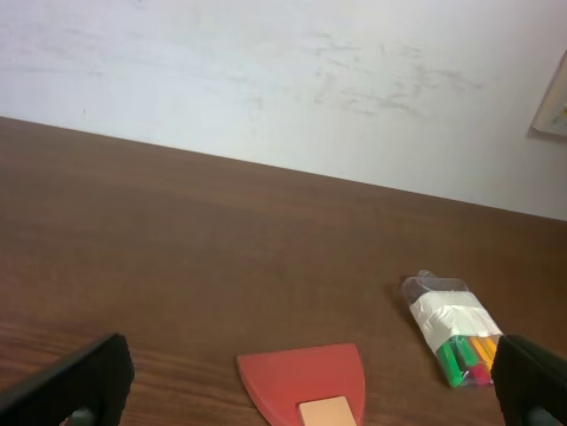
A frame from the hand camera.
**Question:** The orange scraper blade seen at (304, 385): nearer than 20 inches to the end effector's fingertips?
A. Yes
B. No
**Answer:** A

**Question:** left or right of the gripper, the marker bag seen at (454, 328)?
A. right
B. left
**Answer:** A

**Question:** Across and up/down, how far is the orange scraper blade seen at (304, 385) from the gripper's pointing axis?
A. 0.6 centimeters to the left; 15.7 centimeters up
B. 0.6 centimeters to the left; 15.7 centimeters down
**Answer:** B

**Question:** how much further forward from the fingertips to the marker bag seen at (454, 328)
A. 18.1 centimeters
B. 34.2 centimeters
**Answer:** A

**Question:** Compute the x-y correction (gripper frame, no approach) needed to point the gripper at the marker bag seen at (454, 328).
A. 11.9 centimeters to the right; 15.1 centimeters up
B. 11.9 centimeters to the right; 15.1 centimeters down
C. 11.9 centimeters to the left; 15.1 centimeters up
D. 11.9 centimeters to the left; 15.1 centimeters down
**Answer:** B

